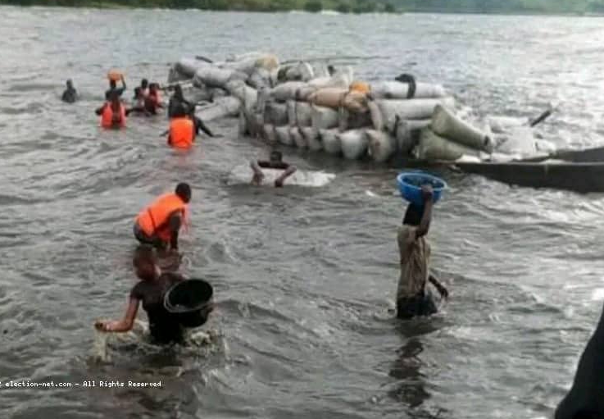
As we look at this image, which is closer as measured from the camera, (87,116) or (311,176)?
(311,176)

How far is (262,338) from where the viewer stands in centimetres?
987

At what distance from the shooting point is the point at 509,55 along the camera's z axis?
191 feet

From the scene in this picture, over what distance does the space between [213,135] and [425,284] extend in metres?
13.6

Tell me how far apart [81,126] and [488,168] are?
489 inches

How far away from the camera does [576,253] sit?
1346cm

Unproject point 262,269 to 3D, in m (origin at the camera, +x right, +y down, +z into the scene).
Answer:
(-0.55, 0.84, 12.32)

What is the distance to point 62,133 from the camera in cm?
2399

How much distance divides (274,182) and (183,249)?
4.10 meters

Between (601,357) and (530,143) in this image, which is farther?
(530,143)

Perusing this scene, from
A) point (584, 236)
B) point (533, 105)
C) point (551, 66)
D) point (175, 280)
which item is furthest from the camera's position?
point (551, 66)

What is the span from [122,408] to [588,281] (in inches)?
271

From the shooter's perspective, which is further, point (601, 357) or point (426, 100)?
point (426, 100)

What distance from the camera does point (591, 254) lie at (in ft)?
44.1

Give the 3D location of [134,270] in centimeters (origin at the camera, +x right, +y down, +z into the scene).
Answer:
(-227, 83, 1194)

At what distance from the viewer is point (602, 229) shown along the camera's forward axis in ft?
48.5

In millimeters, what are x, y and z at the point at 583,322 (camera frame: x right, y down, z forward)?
(3309, 1327, 10359)

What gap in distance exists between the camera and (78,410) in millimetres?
7935

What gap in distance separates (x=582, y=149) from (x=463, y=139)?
8.04ft

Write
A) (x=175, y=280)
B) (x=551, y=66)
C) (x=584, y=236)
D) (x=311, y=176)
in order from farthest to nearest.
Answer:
(x=551, y=66)
(x=311, y=176)
(x=584, y=236)
(x=175, y=280)

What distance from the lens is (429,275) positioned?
33.0 feet

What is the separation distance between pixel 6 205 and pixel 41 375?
777 centimetres

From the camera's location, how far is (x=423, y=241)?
942cm
